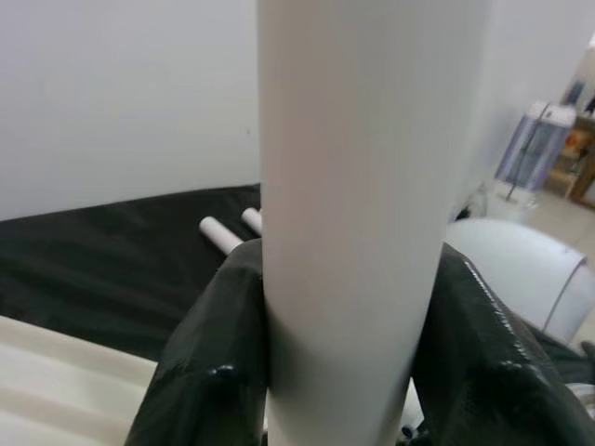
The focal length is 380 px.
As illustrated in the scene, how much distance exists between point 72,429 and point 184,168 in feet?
1.481

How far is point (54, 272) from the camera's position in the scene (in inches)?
16.30

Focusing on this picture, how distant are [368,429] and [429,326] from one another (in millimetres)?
25

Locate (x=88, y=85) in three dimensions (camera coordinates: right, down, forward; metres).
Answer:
(-0.276, -0.176, 0.481)

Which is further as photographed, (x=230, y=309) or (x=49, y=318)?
(x=49, y=318)

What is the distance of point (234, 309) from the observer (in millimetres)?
61

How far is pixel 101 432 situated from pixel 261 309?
0.885 feet

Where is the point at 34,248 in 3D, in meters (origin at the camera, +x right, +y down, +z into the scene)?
(-0.318, 0.031, 0.442)

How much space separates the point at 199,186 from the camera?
682 millimetres

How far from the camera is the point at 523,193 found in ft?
4.630

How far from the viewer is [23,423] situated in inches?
10.30

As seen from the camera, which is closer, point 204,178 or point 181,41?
point 181,41

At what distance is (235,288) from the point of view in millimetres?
66

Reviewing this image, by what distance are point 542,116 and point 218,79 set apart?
1201 millimetres

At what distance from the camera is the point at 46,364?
0.978ft

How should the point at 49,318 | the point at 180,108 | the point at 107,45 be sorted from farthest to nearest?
the point at 180,108
the point at 107,45
the point at 49,318

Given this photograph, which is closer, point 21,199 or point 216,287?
point 216,287

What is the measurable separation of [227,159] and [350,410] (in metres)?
0.667

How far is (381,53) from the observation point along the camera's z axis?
0.054 metres

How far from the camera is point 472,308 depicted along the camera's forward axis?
61 mm

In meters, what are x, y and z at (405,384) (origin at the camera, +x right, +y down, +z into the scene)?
(0.020, 0.031, 0.073)

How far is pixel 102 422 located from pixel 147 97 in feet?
1.419

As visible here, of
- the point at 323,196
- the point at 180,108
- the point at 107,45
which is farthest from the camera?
the point at 180,108
